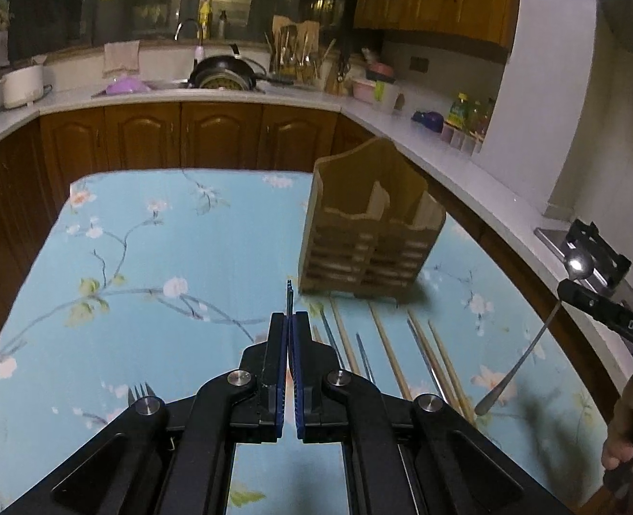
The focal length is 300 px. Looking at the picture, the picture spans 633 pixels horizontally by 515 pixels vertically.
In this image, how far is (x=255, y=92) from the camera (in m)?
1.152

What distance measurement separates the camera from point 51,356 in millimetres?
193

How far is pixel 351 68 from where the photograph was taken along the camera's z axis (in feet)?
5.201

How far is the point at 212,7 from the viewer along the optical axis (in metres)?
1.197

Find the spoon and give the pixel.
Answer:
(578, 263)

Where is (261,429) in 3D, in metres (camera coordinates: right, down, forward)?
(-0.013, 0.045, 0.067)

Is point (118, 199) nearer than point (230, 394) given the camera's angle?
No

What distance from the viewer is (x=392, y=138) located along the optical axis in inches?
35.43

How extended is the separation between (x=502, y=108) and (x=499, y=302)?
2.498 feet

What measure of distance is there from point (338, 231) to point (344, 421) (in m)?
0.244

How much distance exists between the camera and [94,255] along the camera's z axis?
311mm

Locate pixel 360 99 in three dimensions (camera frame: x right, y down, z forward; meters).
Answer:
(0.281, -0.922, 1.559)

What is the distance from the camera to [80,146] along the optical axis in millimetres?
935

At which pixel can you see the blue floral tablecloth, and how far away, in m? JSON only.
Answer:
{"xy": [146, 267], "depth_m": 0.323}

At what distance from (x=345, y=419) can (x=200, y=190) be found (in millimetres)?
497

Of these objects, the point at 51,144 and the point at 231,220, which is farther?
the point at 51,144

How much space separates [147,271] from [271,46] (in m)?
1.476

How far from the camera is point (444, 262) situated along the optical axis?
47.1 cm

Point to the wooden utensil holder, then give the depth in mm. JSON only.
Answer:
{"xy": [372, 228], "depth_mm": 302}
